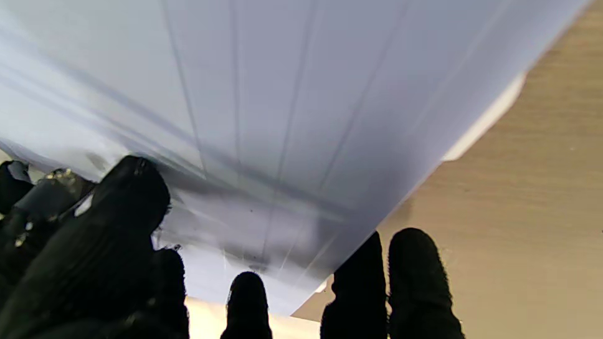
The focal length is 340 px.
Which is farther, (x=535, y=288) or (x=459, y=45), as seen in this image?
(x=535, y=288)

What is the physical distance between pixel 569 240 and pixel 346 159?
12.2cm

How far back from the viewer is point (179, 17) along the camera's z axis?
6.1cm

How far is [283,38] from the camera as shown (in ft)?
0.201

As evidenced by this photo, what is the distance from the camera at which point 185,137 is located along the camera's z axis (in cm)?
8.9

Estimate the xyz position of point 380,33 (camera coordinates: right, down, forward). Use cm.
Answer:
(1.3, -2.2, 5.9)

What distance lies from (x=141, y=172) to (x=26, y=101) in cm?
4.2

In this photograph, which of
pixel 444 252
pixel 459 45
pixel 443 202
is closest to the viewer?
pixel 459 45

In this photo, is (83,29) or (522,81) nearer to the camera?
(83,29)

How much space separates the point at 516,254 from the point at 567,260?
0.020m

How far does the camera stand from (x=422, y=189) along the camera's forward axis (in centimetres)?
13.8

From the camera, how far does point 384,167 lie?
8.6 centimetres

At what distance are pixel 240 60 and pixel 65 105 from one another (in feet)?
0.196

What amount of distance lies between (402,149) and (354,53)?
28mm

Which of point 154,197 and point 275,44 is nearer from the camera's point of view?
point 275,44

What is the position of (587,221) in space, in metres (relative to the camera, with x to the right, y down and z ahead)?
(0.104, 0.019, 0.139)

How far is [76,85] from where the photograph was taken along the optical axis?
8.2cm

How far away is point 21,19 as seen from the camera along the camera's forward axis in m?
0.068

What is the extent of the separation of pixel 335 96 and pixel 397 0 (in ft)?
0.069

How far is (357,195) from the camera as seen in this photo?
0.317 ft

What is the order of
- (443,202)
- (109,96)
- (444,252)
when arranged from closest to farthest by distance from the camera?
(109,96)
(443,202)
(444,252)

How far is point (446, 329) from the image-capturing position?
102mm

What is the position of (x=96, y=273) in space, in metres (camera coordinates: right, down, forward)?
(-0.040, 0.020, 0.060)
